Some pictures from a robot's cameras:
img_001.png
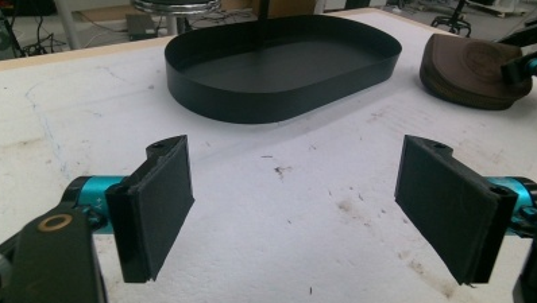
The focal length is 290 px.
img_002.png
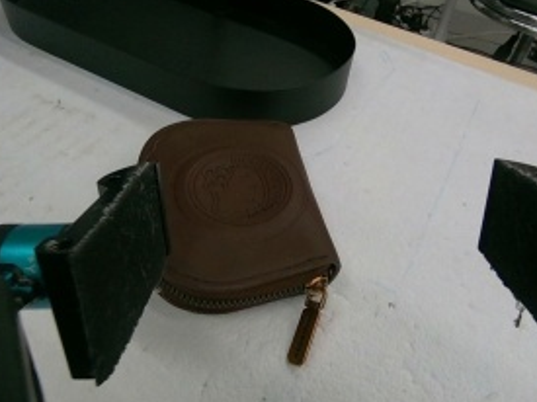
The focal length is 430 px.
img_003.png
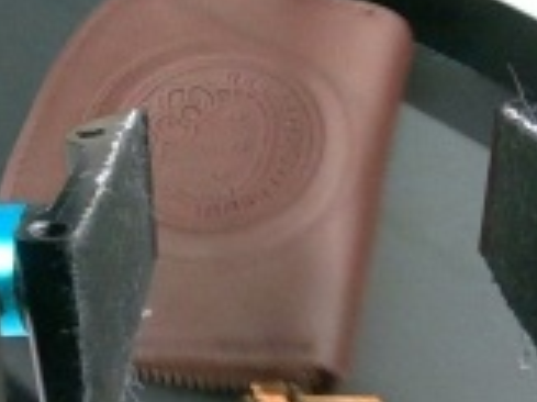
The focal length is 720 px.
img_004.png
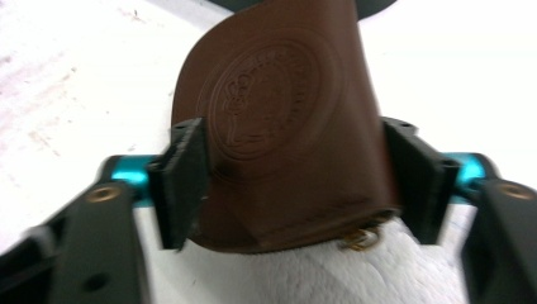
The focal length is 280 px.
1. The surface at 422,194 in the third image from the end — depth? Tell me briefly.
The surface at 422,194 in the third image from the end sits about 24.4 cm away.
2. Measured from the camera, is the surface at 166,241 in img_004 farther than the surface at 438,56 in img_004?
Nope.
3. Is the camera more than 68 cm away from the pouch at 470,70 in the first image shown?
Nope.
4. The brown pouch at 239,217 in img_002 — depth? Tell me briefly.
It's roughly 18.7 cm from the lens.
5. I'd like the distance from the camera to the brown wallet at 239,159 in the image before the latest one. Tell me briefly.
Around 15.8 cm.
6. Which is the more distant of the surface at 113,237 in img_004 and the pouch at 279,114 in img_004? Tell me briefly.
I think the pouch at 279,114 in img_004.
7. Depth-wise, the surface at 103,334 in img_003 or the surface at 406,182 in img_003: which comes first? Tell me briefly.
It's the surface at 103,334 in img_003.
